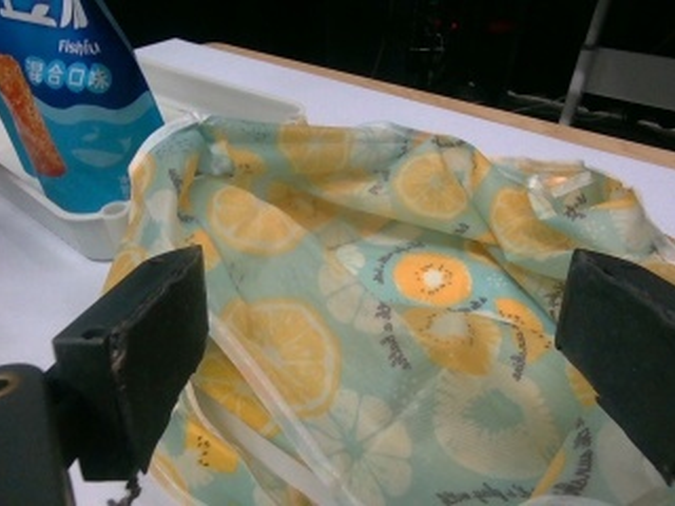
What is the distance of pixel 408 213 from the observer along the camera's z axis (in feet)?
0.938

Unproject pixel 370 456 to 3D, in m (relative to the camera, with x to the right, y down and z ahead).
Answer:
(0.011, 0.068, 0.152)

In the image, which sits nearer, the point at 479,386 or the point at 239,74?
the point at 479,386

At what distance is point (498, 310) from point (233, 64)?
19.70 inches

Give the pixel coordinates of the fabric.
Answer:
[365, 275]

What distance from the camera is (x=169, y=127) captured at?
21.5 centimetres

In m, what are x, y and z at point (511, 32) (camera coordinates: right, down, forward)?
(0.681, -0.863, 1.783)

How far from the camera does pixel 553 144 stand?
1.358ft

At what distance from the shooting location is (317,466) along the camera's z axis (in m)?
0.142

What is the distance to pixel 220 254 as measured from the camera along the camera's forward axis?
17.7 centimetres

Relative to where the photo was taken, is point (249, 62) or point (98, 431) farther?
point (249, 62)

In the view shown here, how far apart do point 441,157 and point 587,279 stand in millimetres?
221

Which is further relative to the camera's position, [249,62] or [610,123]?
[610,123]

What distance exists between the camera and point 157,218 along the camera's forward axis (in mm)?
175

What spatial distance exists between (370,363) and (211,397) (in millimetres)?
72

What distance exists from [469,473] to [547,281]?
0.140 m

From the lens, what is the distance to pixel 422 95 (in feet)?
1.822

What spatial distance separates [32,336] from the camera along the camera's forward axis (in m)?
0.244
